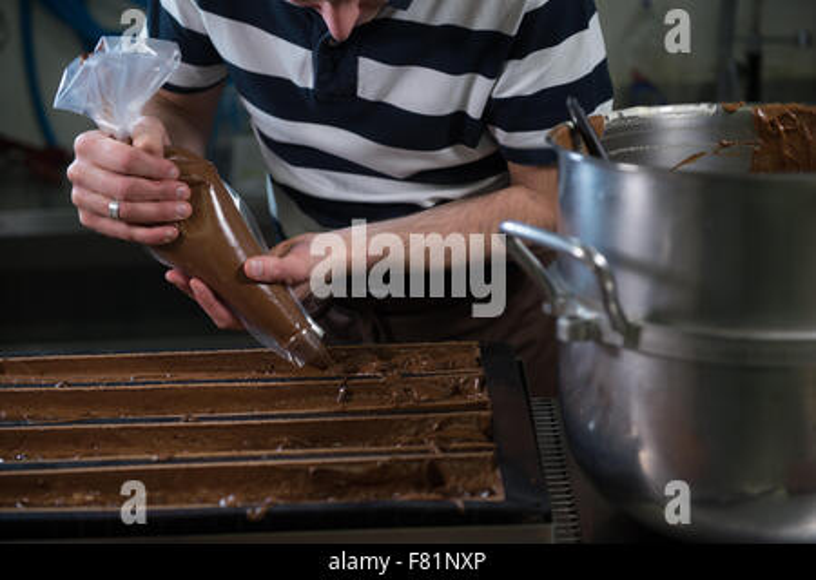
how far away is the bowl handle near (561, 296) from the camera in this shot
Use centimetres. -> It's 98.1 cm away.
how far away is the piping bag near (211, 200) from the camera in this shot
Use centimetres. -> It's 121.6 cm away.
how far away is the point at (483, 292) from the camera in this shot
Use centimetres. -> It's 155.8 cm away.
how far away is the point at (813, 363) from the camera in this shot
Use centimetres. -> It's 93.1 cm away.
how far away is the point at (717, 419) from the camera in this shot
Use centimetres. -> It's 94.9 cm away.
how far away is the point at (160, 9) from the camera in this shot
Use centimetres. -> It's 152.6 cm away.
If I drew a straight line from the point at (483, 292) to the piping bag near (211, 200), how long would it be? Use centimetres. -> Best guess: 43.0 cm.
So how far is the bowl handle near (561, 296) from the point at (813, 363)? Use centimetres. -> The distance is about 17.1 cm.
